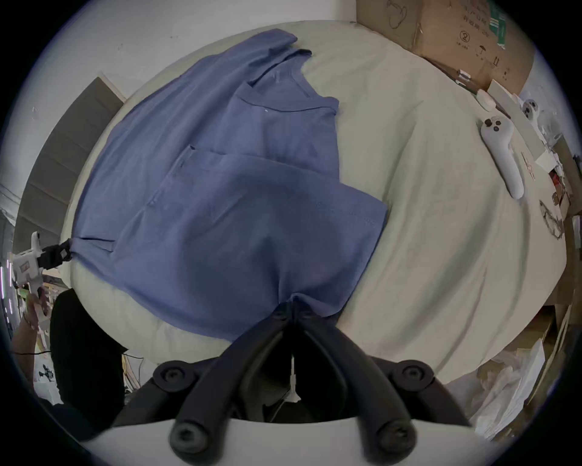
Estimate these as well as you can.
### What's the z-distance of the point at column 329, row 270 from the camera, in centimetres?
Around 9.9 cm.

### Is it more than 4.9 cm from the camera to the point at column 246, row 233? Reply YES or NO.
YES

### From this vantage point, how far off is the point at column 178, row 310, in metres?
The camera is 0.103 m from the point at column 178, row 310.

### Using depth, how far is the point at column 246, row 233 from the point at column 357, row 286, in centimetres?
My estimate is 7.7 cm.

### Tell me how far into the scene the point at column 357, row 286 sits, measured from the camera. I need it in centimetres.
The point at column 357, row 286 sits about 9.6 cm away.

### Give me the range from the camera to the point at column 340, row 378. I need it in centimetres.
It's 4.5 cm away.

